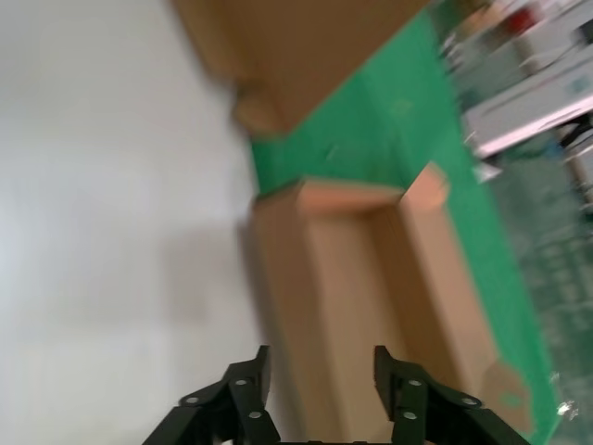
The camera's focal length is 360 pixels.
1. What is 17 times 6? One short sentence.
17 times 6 is 102.
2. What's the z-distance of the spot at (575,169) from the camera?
Roughly 205.3 in.
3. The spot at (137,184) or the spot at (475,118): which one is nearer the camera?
The spot at (137,184) is closer to the camera.
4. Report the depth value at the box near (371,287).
About 15.2 in from the camera.
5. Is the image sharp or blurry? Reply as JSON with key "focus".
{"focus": "blurry"}
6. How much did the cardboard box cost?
Can't tell from the photo.
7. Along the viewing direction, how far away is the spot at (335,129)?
The camera is 17.4 in from the spot at (335,129).
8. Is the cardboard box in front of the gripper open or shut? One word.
Open
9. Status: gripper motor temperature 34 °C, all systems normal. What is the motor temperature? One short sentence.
The gripper motor temperature is 34 °C.
